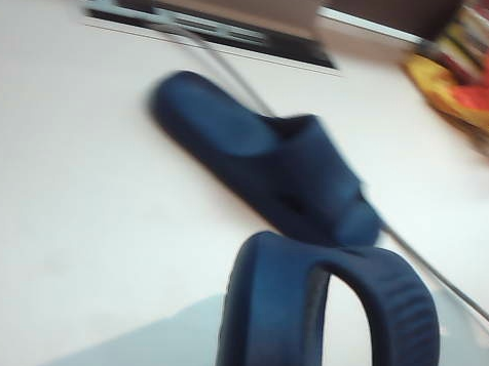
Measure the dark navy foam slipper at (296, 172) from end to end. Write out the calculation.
True span ~ 27.6 cm
Endpoints: (179, 72), (375, 239)
Span in pixels = sqrt((375 - 179)**2 + (239 - 72)**2) = 257 px
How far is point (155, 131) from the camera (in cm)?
48.0
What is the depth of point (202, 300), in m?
0.392
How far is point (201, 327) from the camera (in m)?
0.378
